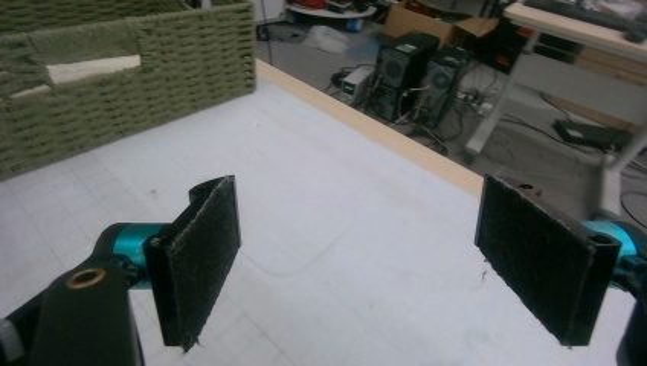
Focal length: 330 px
Report the point-to-point distance between pixel (133, 192) and the basket near (115, 92). I need it in centimetres.
=> about 11.3 centimetres
Determine whether the basket near (115, 92) is located at a distance greater than 70 centimetres from the camera. (yes/no)
=> no
Compared with pixel (258, 321), is pixel (133, 192) farther from the camera? (yes/no)
=> yes
